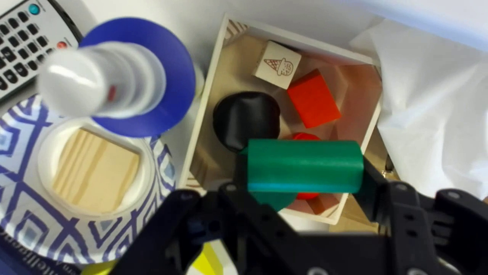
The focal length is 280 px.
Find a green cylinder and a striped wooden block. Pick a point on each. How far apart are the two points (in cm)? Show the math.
Green cylinder: pixel (294, 166), depth ≈ 14.7 cm
Striped wooden block: pixel (99, 165), depth ≈ 25.7 cm
Difference in the image plane ≈ 16.0 cm
Depth difference = 25.7 - 14.7 = 11.0 cm
Distance = √(difference in the image plane² + depth difference²) = √(16.0² + 11.0²) = 19.4 cm
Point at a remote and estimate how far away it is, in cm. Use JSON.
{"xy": [39, 31], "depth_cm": 21.9}
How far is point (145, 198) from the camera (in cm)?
26.8
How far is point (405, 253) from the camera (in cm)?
7.6
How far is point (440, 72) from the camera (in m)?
0.201
